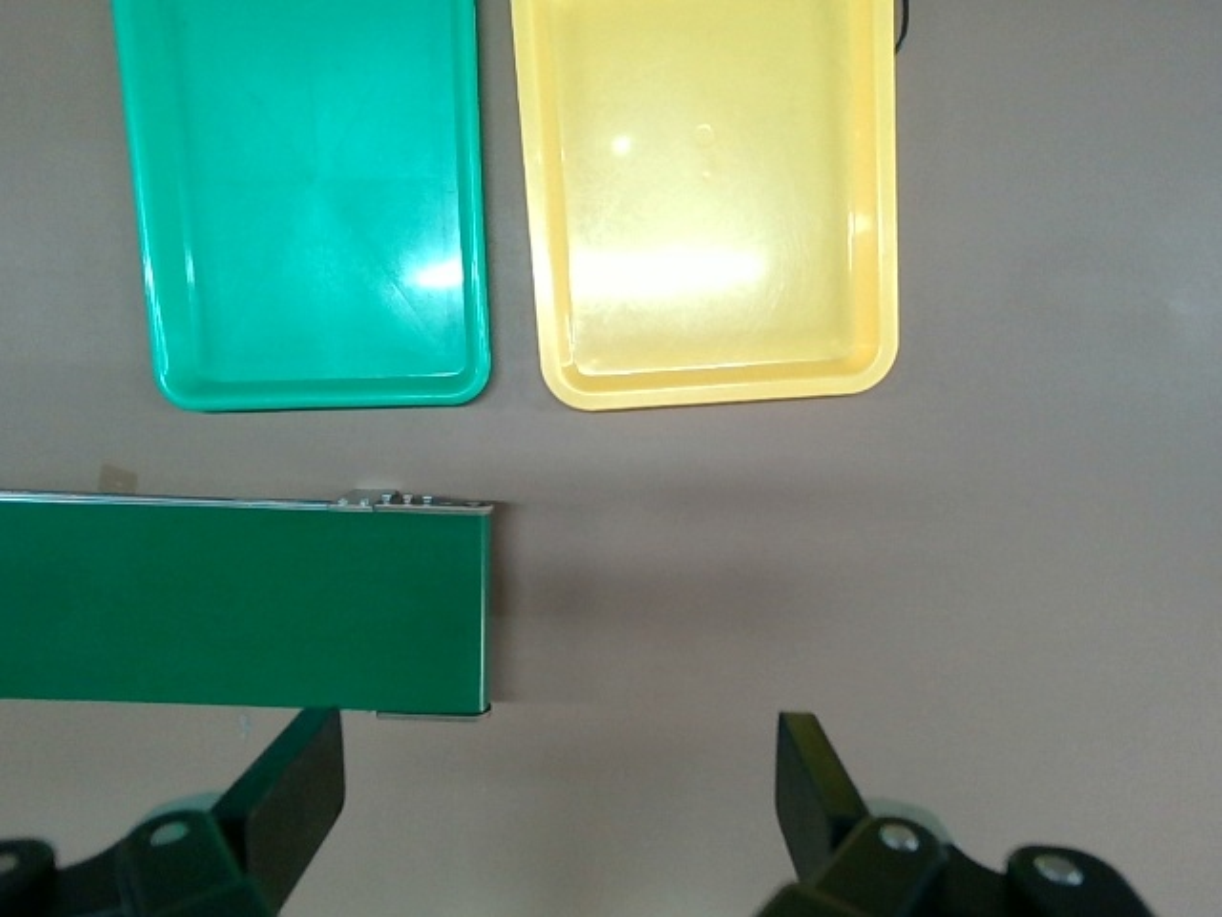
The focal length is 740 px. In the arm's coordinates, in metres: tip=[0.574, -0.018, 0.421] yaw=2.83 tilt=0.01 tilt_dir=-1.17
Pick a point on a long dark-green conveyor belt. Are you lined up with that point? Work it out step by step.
Long dark-green conveyor belt: pixel (231, 600)
Where the gripper would land: (600, 479)
Error right in the picture ≈ -0.264 m
Error up in the picture ≈ -0.075 m
Picture right, in the arm's axes = (cos(yaw), sin(yaw)) = (cos(2.83), sin(2.83)) = (-0.952, 0.307)
Picture up, in the arm's axes = (-sin(yaw), cos(yaw)) = (-0.307, -0.952)
Move = error right × picture right + error up × picture up = -0.264 × (-0.952, 0.307) + (-0.075) × (-0.307, -0.952) = (0.274, -0.010) m
New position = tip + move = (0.574, -0.018) + (0.274, -0.010) = (0.848, -0.028) m
Length of the move = √(0.274² + (-0.010)²) = 0.274 m
Lined up (within 0.02 m)? 0.274 ≥ 0.02, so no
